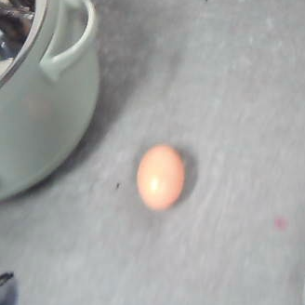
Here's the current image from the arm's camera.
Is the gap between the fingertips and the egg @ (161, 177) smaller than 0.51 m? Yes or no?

yes

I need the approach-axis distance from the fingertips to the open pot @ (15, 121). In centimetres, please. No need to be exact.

22 cm

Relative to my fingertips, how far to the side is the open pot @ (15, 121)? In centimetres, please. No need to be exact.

12 cm left

